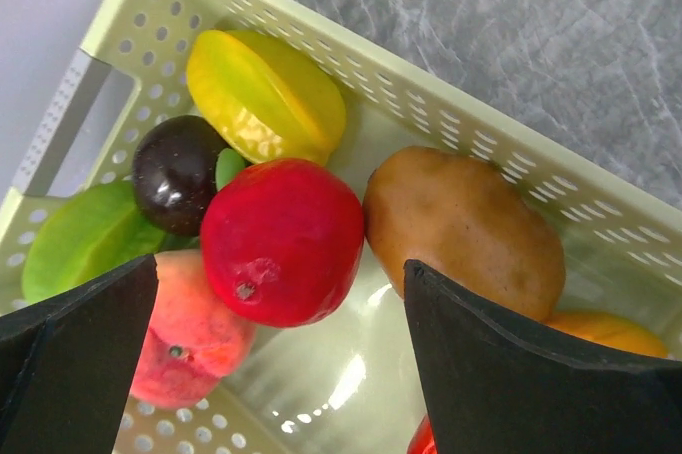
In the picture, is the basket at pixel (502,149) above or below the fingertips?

Above.

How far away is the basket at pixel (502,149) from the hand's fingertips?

9.3 centimeters.

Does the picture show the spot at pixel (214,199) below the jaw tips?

No.

